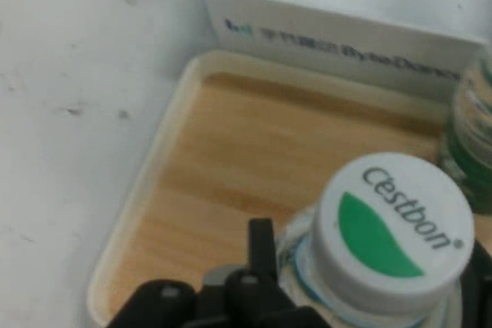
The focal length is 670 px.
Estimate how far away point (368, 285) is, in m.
0.137
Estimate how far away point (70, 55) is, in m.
0.491
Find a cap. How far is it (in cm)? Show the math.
Pixel: (393, 227)
Edges: (373, 312), (412, 157)
Size in pixels = √((412 − 373)² + (312 − 157)²) = 160 px
Physical size ≈ 3.7 cm
Depth = focal length × physical size ÷ size in pixels = 670 × 3.7 ÷ 160 = 15.5 cm
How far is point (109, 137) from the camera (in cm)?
46.0
